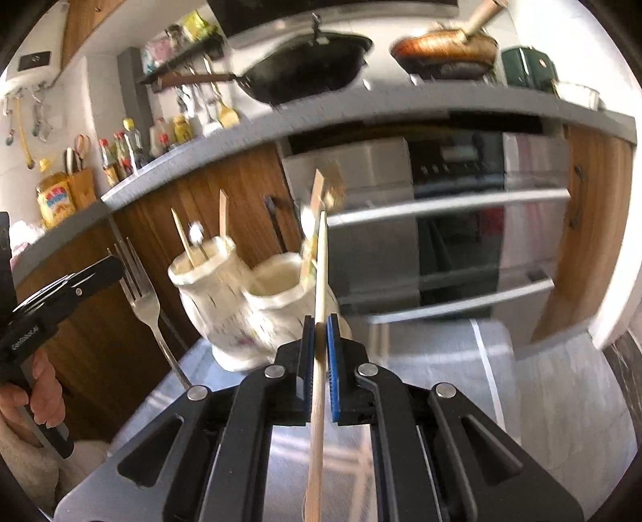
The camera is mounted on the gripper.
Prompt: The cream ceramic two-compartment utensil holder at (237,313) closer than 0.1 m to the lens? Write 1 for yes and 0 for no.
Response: 0

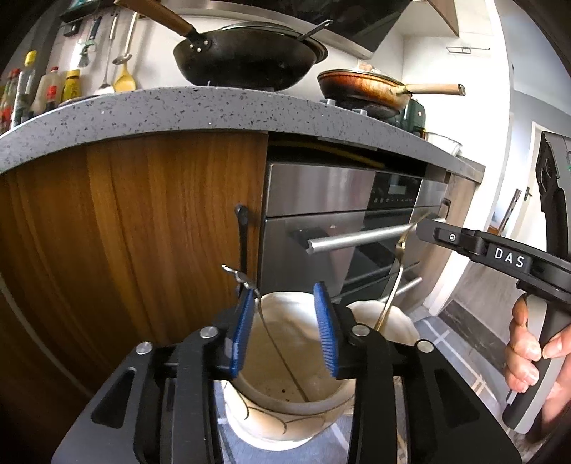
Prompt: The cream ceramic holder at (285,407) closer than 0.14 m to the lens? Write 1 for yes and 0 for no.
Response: 1

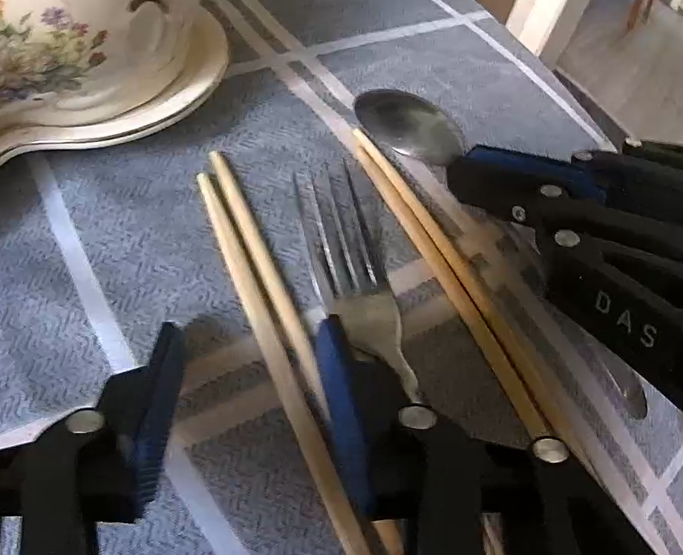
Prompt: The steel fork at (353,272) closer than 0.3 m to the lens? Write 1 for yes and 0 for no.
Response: 1

